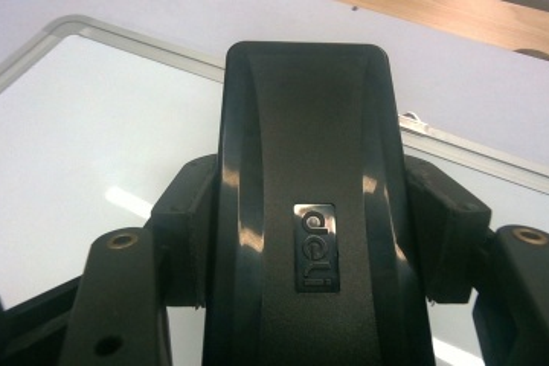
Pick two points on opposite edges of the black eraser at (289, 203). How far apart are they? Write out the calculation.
Actual span: about 4.5 cm
Edges: (217, 203), (407, 203)
Span in the image = 407 - 217 = 190 px
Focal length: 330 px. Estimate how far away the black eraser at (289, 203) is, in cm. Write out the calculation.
Depth = focal length * actual span / span in the image = 330 * 4.5 / 190 = 7.8 cm
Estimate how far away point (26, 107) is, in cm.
19.9
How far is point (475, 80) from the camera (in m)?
0.230
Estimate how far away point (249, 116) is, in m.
0.086
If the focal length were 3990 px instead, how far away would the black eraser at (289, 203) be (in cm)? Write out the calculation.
Depth = focal length * actual span / span in the image = 3990 * 4.5 / 190 = 94.5 cm
